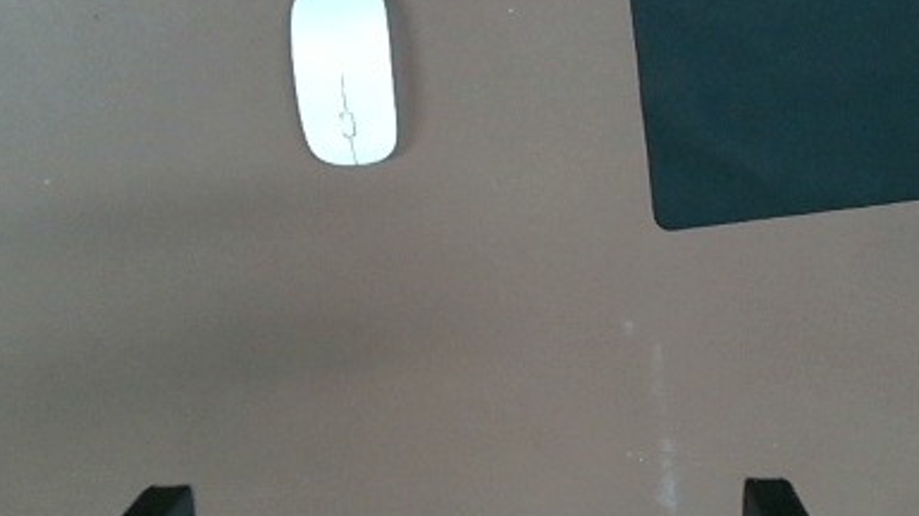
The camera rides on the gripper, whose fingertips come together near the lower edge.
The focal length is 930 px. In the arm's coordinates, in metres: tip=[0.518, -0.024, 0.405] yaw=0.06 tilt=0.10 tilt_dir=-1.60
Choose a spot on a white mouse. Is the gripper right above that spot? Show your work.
White mouse: at (342, 41)
Where the gripper would land: (521, 125)
Offset right in the image ≈ -0.104 m
Offset up in the image ≈ 0.054 m
Image right, in the arm's axes = (cos(yaw), sin(yaw)) = (cos(0.06), sin(0.06)) = (0.998, 0.060)
Image up, in the arm's axes = (-sin(yaw), cos(yaw)) = (-0.060, 0.998)
Move = offset right · image right + offset up · image up = -0.104 · (0.998, 0.060) + 0.054 · (-0.060, 0.998) = (-0.107, 0.048) m
New position = tip + move = (0.518, -0.024) + (-0.107, 0.048) = (0.411, 0.024) m
Length of the move = √((-0.107)² + 0.048²) = 0.117 m
Lined up (within 0.02 m)? 0.117 ≥ 0.02, so no
